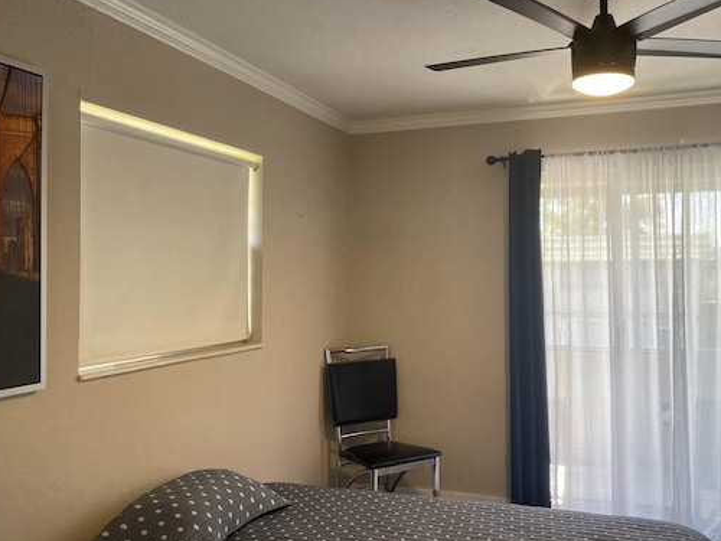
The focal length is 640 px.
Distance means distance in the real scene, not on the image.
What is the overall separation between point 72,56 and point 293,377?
204cm

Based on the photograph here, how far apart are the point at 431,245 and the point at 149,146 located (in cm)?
203

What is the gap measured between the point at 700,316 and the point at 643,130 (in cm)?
113

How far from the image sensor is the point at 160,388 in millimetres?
2723

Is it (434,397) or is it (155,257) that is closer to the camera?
(155,257)

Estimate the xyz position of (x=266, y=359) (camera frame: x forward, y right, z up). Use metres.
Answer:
(3.44, -0.49, -0.47)

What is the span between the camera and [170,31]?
271cm

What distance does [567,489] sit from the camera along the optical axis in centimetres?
382

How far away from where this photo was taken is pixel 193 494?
247 cm

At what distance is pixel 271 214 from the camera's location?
3.49 meters

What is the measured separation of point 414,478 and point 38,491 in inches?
102

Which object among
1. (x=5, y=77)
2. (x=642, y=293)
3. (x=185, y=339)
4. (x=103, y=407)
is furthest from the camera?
(x=642, y=293)

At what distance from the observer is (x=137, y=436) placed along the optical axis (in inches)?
102

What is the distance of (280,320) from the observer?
358 centimetres

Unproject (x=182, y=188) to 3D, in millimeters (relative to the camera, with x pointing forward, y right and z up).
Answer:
(2930, -794, 369)

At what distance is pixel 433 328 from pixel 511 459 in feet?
3.10

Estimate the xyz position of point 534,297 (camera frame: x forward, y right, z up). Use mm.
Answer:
(3843, 1052, -166)

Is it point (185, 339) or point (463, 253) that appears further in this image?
point (463, 253)

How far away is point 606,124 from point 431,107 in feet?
3.50

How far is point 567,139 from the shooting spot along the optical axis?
389 cm

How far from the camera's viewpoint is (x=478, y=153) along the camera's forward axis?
4.10 metres

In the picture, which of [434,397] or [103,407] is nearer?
[103,407]

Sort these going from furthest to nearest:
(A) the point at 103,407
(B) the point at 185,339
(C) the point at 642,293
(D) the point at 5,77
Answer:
(C) the point at 642,293 > (B) the point at 185,339 > (A) the point at 103,407 > (D) the point at 5,77
